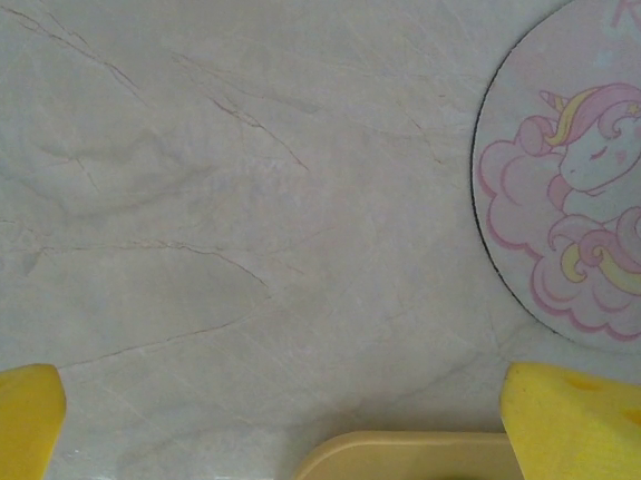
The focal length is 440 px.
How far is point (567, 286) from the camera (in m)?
0.212
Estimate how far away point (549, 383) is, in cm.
7.8
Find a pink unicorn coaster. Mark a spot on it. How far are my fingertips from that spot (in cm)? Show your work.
Where the fingertips would meet: pixel (281, 387), depth ≈ 9.3 cm
Pink unicorn coaster: pixel (557, 134), depth ≈ 20.7 cm
Forward = object depth - fingertip depth = 20.7 - 9.3 = 11.4 cm
Right of the fingertips ≈ 13.3 cm
Down from the fingertips ≈ -7.7 cm
Straight-line distance = √(forward² + right² + down²) = √(11.4² + 13.3² + (-7.7)²) = 19.1 cm
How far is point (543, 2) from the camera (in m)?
0.204
